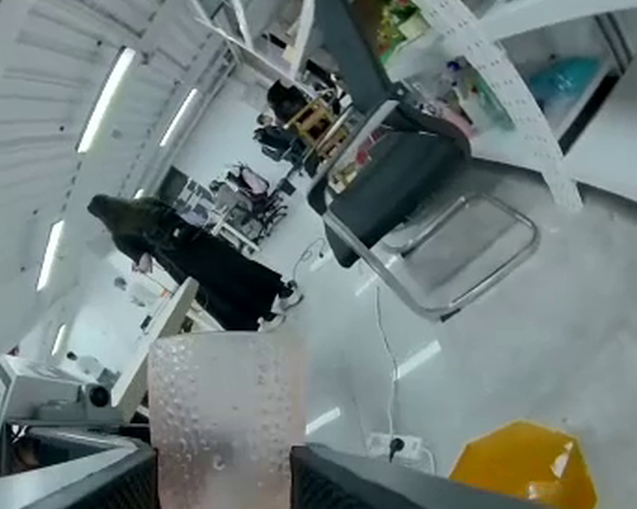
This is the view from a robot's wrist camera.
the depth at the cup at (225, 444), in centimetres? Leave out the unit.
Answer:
7.6
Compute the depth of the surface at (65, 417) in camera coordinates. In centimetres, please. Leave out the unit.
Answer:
12.3
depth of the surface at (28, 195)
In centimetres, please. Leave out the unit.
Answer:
233.2
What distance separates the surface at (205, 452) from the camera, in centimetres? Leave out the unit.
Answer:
7.4
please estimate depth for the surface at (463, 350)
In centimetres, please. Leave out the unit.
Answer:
86.3
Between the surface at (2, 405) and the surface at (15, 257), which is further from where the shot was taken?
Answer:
surface at (15, 257)
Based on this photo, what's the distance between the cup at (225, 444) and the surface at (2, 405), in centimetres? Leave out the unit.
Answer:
18.1
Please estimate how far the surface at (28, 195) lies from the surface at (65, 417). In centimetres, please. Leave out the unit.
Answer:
408.2
